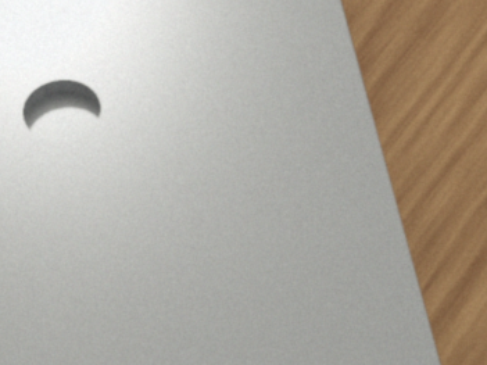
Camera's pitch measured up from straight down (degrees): 34
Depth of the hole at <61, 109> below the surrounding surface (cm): 0.5
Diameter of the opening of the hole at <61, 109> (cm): 1.8
